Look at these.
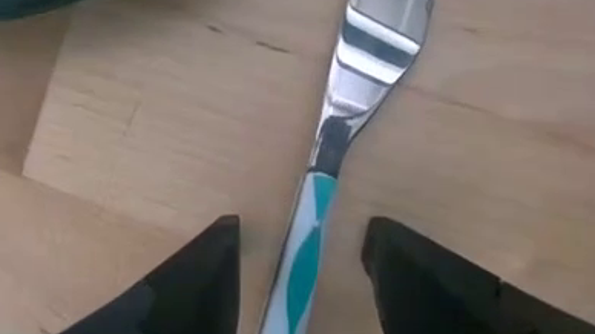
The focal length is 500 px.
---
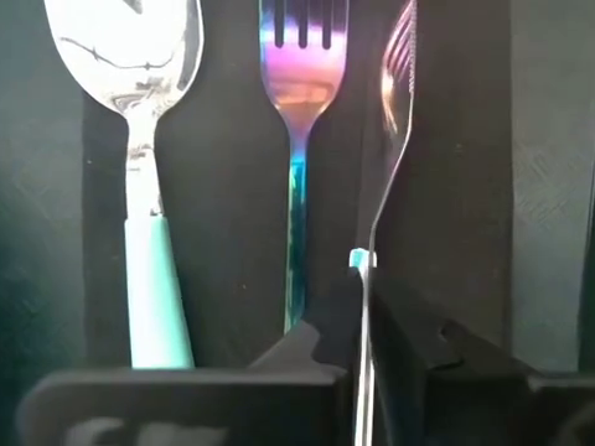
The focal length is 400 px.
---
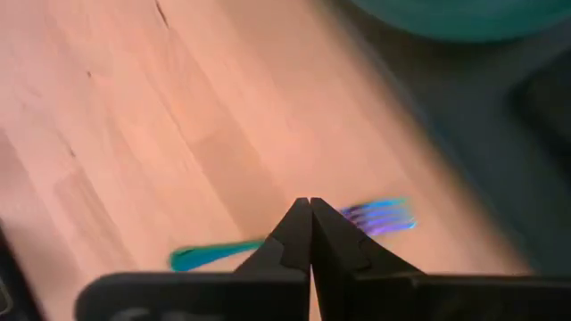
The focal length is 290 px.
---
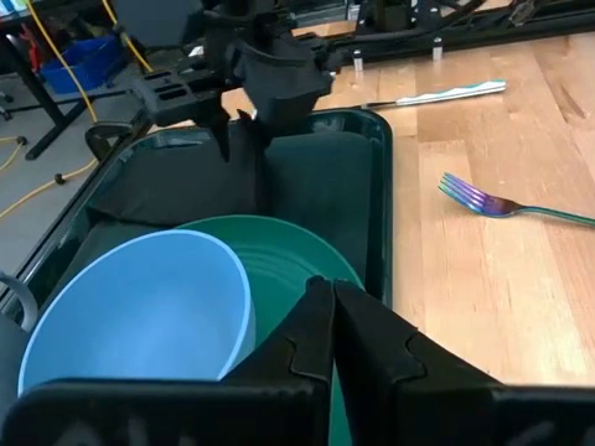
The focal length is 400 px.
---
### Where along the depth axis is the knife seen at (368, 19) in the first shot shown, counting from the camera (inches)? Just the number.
4.1

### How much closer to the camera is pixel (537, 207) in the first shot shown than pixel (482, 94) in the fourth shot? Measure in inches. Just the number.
14.5

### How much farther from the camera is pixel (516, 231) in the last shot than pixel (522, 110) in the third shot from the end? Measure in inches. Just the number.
8.9

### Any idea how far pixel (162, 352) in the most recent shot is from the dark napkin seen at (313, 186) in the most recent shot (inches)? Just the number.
8.7

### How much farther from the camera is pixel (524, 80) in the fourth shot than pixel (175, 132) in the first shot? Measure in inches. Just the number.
14.6

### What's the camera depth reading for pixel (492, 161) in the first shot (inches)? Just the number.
4.3

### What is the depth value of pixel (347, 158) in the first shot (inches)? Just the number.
4.3

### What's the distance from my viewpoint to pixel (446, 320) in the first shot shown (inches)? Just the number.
2.9

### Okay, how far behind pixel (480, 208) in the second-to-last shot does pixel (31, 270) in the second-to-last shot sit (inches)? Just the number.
1.7

